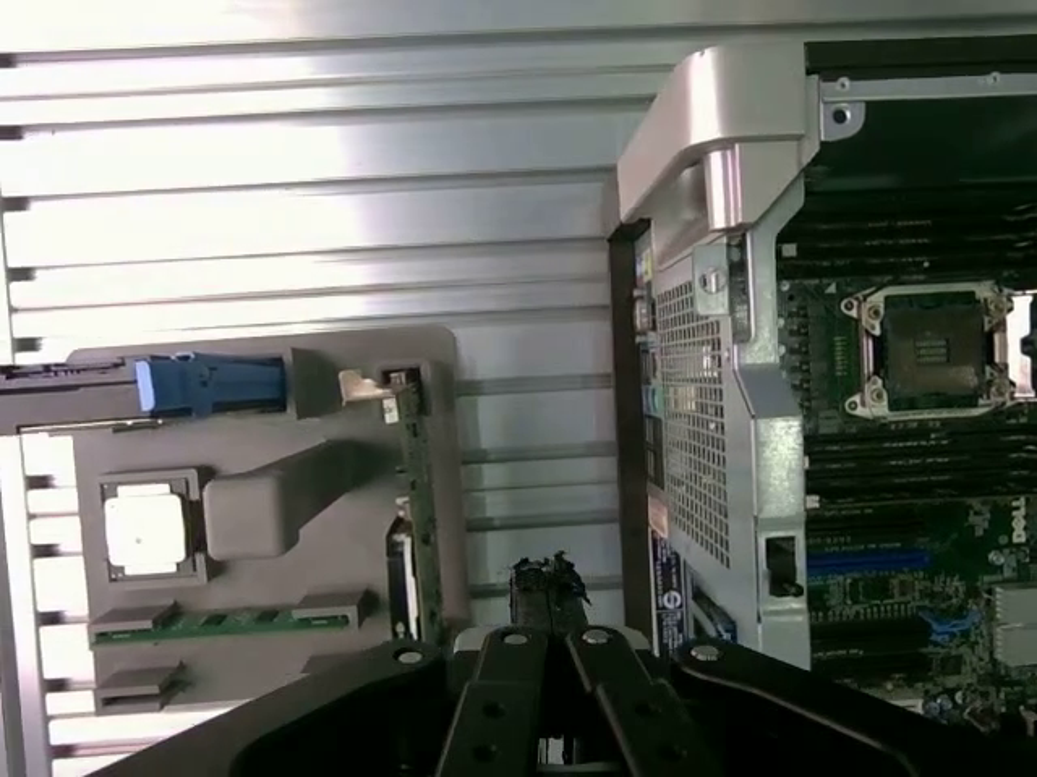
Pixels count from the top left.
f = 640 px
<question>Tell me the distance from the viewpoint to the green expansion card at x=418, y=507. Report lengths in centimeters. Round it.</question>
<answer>30</answer>
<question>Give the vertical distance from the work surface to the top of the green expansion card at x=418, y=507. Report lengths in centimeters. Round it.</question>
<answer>8</answer>
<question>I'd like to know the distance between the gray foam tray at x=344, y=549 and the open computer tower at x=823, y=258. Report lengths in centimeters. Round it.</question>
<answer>32</answer>
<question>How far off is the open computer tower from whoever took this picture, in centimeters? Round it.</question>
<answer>35</answer>
